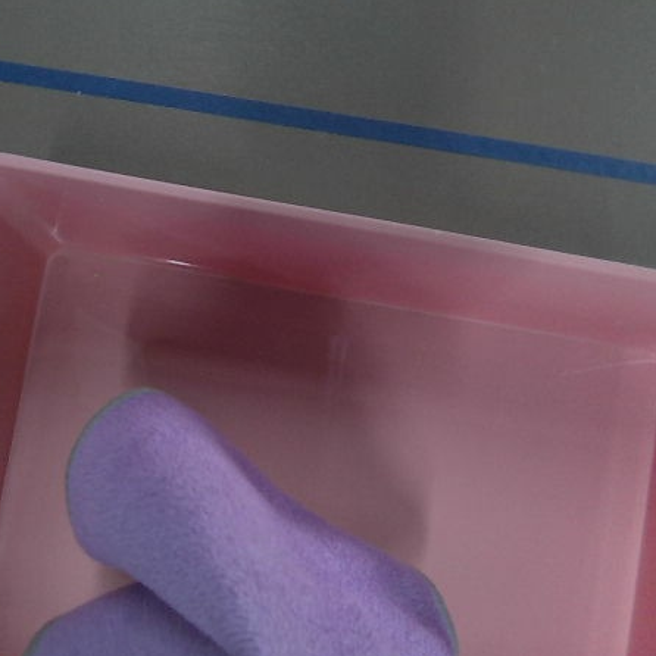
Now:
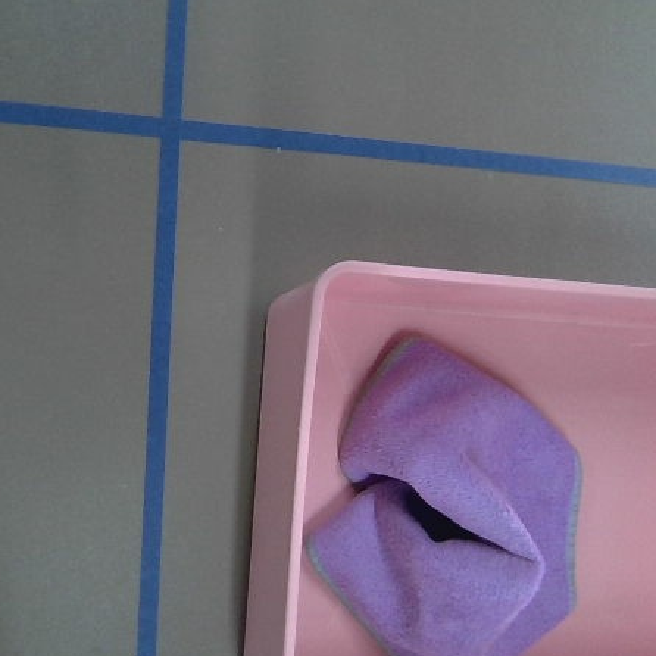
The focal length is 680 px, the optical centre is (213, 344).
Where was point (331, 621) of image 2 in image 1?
hidden
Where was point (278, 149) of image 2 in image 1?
[80, 93]
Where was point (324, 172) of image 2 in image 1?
[130, 122]
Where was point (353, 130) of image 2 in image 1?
[168, 79]
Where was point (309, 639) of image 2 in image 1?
hidden
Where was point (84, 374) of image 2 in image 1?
out of view
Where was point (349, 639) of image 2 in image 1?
hidden
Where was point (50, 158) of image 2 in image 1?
out of view
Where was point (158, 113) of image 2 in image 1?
out of view
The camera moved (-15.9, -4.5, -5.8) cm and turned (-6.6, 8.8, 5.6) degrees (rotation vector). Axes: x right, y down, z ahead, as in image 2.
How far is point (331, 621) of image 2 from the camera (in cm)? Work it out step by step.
In image 1: hidden, so can't triangulate
Depth by eye ≈ 36.8 cm
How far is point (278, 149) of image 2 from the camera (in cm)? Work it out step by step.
In image 1: (80, 93)
Lens distortion: small
Corrected for the turn = (80, 93) rotated by (6.6, -8.8, -5.6) degrees = (-74, 6)
Disparity in x = -74 − 278 = -352 px
Pixels from centre = -74 − 213 = -287 px
Depth = (focal length × move right − pixels from centre × move ahead) / disparity = (680 × (-15.9) − (-287) × (-5.8)) / (-352) = (-10812 − 1664.6) / (-352) = -12476.6 / (-352) = 35.4 cm
